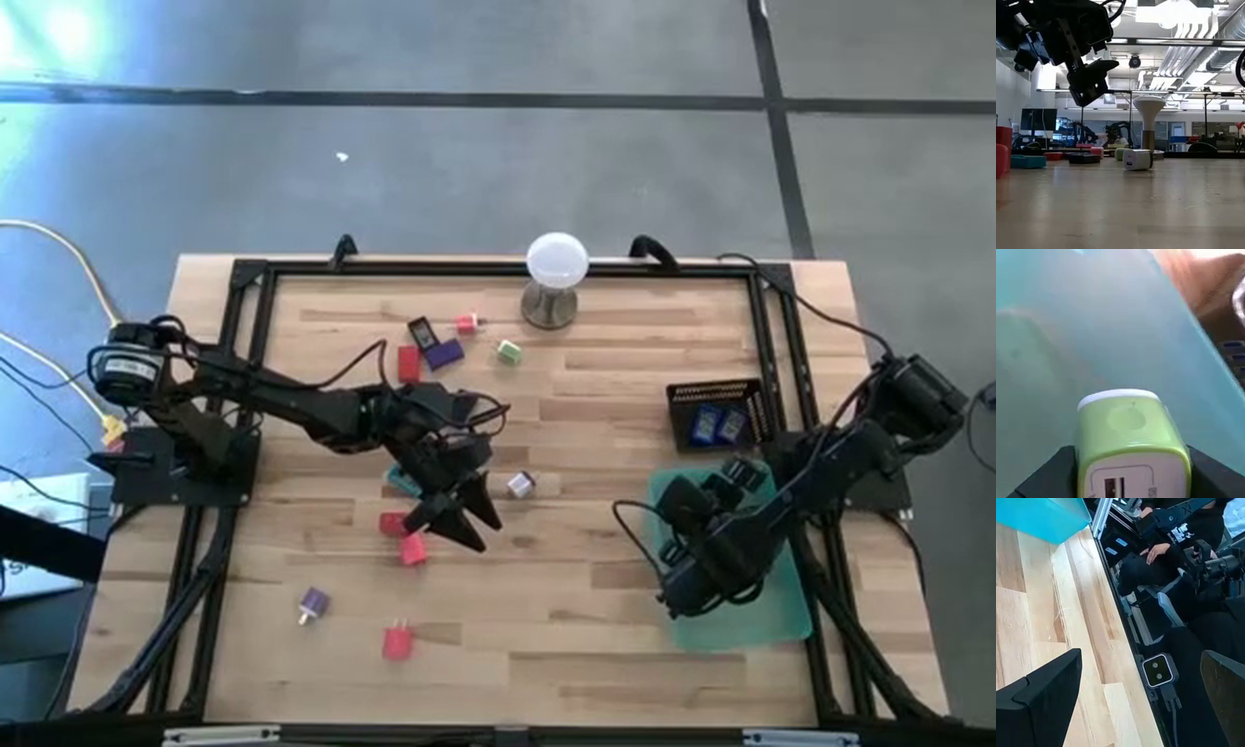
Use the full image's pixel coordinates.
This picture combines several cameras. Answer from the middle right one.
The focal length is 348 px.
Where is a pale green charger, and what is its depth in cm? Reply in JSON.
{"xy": [1130, 461], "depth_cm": 8.5}
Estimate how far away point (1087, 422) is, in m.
0.098
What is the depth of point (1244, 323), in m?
0.126
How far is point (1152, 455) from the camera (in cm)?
8.5
